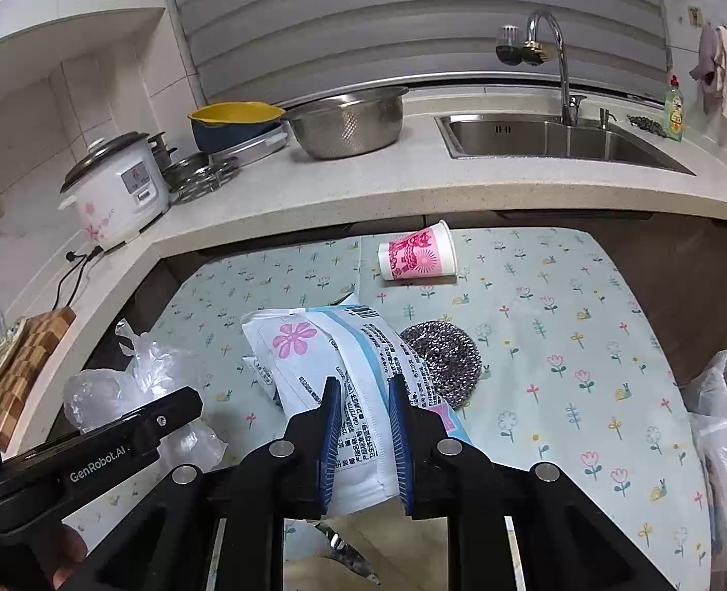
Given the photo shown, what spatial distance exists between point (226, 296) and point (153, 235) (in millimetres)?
283

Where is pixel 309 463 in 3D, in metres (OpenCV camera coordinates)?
(-0.014, 0.043, 0.073)

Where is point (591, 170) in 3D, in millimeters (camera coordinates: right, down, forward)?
(363, -204, 388)

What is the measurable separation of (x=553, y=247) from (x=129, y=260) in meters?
0.70

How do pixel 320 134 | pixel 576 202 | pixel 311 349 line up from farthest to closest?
pixel 320 134 > pixel 576 202 > pixel 311 349

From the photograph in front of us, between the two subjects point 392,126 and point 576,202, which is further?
point 392,126

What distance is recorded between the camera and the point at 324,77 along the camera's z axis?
2.669 feet

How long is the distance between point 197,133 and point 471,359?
877 millimetres

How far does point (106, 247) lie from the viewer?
553mm

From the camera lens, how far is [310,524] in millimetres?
189

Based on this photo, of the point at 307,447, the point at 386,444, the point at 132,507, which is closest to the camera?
the point at 307,447

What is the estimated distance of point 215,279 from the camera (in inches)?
19.53

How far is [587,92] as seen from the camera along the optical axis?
2.252ft

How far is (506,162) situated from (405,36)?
0.61 meters

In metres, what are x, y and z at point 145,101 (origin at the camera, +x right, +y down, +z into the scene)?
(-0.797, -0.723, 0.810)

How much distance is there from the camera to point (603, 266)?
320 millimetres

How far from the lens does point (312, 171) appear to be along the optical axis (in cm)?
56.8

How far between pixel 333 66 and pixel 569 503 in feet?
3.46

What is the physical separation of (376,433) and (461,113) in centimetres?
92.6

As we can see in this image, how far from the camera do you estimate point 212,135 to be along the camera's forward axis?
2.288 feet

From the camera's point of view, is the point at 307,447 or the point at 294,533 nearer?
the point at 307,447

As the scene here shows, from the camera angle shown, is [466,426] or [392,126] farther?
[392,126]

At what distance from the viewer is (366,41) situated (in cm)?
72.5
